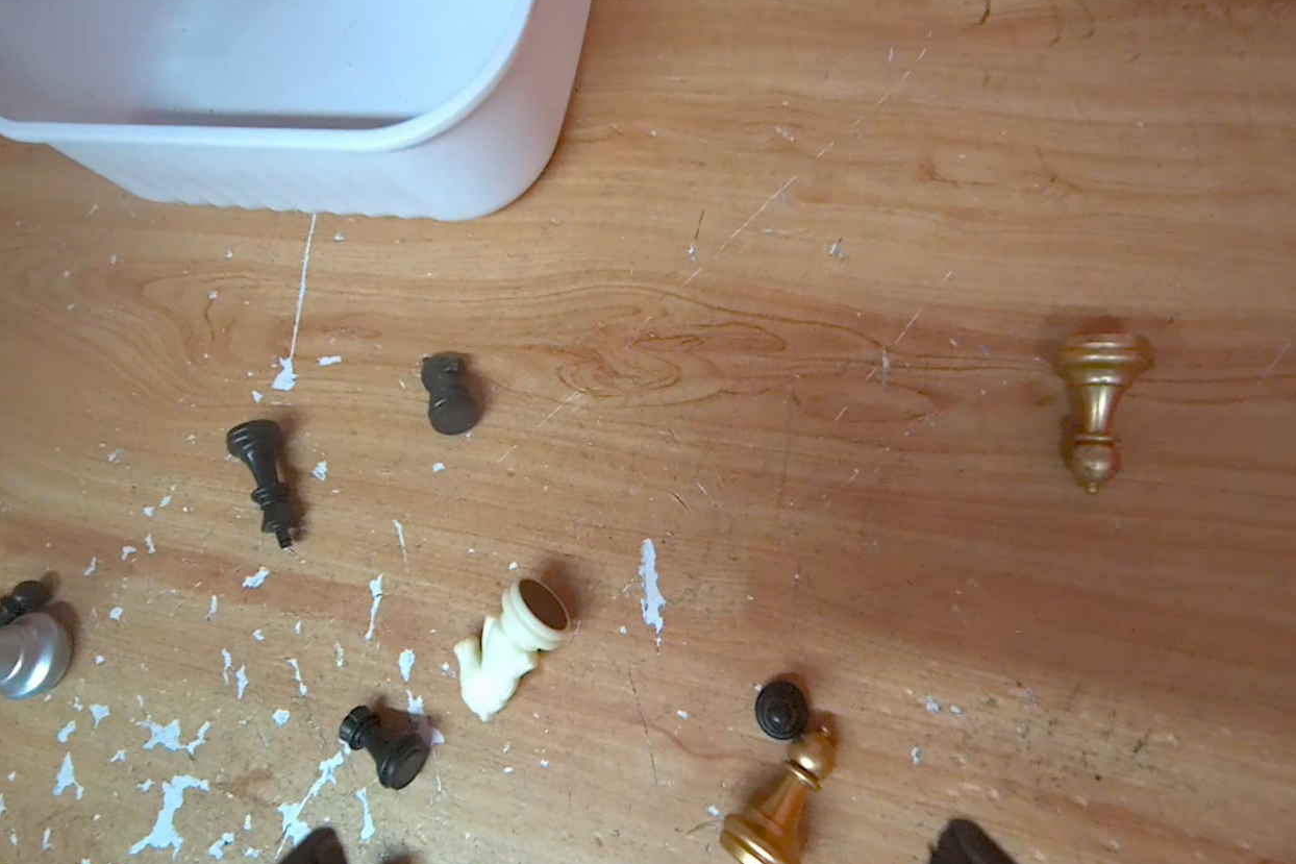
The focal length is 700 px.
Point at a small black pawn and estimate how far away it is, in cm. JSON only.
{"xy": [398, 754], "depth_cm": 22.7}
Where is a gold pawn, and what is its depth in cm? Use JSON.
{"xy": [1099, 363], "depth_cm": 20.1}
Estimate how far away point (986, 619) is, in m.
0.211
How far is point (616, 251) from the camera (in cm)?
27.0
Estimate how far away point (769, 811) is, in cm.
19.8
